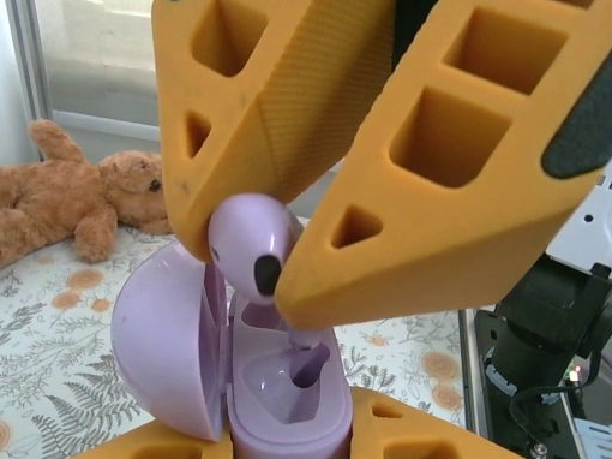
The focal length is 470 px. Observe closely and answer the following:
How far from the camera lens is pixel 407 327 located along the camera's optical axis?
1.732ft

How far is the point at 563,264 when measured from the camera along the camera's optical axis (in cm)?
37.4

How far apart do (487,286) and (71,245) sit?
0.617 metres

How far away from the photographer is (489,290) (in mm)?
69

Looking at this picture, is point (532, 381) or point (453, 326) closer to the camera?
point (532, 381)

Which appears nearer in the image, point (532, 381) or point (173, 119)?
point (173, 119)

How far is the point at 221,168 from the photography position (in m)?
0.065

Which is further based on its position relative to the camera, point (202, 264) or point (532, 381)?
point (532, 381)

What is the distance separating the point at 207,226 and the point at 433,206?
3.2 cm

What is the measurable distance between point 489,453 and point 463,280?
2.6 centimetres

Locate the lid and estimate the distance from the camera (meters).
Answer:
(161,337), 0.069 meters

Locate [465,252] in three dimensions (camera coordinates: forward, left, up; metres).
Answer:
(0.055, -0.018, -0.003)

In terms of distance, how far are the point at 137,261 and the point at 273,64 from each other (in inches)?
21.96

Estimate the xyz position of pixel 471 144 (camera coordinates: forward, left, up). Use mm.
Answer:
(60, -20, 10)

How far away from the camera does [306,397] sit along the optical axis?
7.9cm

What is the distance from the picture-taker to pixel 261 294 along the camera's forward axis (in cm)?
6.3

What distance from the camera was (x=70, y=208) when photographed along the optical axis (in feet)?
1.880

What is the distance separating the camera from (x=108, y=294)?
20.28 inches
